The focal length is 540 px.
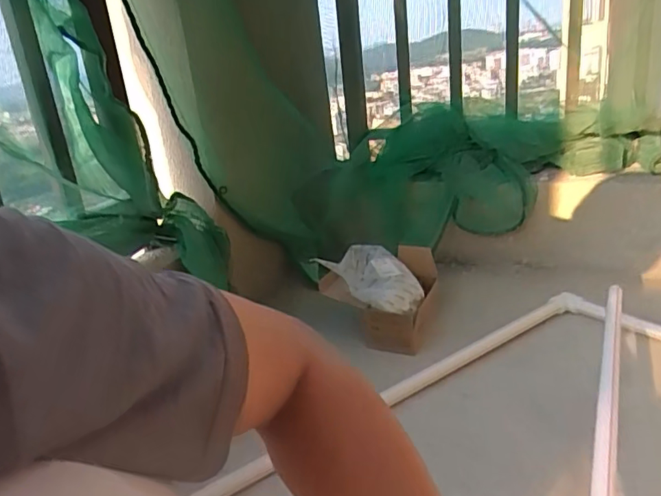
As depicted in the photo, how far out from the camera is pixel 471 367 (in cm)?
96.4

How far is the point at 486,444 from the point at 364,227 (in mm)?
744

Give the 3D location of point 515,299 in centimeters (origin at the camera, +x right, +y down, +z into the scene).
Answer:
(45.1, 12.5, 134.5)

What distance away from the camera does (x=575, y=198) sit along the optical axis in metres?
1.209

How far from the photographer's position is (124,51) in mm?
1046

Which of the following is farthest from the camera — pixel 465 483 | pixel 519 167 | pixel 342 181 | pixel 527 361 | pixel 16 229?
pixel 342 181

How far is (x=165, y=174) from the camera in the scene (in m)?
1.175

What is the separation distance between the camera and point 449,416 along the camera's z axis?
85.0 centimetres

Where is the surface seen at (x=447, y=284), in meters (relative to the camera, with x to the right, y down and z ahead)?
(0.295, 0.093, 1.385)

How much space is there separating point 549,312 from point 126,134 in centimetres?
88.0

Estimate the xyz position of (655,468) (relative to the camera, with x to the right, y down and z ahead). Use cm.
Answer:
(43.2, 29.3, 74.0)

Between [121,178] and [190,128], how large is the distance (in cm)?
16.9

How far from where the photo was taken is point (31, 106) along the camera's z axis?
872 millimetres

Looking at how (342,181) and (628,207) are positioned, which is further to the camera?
(342,181)

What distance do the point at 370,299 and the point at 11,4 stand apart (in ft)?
2.473

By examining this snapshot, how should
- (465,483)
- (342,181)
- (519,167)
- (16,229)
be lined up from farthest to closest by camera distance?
(342,181) > (519,167) > (465,483) > (16,229)

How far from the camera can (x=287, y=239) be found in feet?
4.090

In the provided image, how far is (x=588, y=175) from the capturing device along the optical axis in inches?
48.72

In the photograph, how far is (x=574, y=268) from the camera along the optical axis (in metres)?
1.269

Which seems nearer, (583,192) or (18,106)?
(18,106)

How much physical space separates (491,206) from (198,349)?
1.092 m

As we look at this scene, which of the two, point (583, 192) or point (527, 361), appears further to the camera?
point (583, 192)

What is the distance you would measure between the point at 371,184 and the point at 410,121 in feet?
0.663
